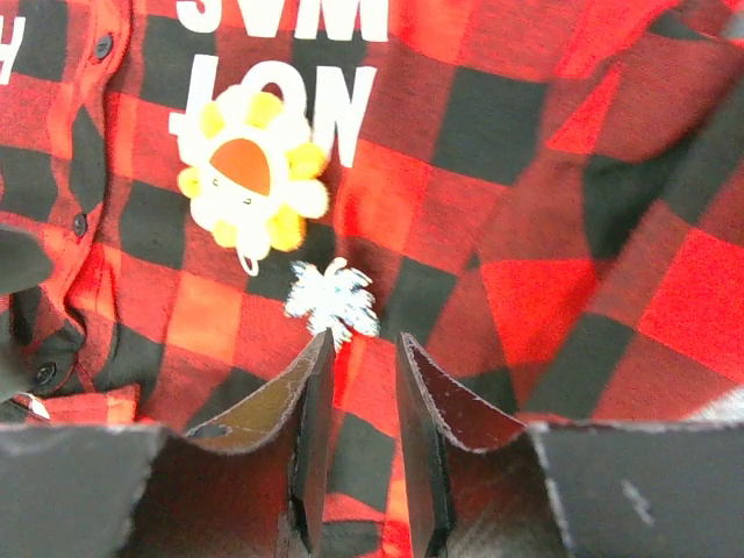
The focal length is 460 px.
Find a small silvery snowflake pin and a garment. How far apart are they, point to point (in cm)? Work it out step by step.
Small silvery snowflake pin: at (334, 297), depth ≈ 18.8 cm
Garment: at (517, 212), depth ≈ 16.4 cm
Gap across the image ≈ 7.5 cm
Depth gap = 18.8 − 16.4 = 2.4 cm
Straight-line distance = √(gap across the image² + depth gap²) = √(7.5² + 2.4²) = 7.9 cm
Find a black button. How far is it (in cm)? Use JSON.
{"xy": [105, 43], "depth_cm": 21.2}
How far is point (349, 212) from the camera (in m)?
0.186
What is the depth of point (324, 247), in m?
0.191
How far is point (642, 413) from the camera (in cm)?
15.3
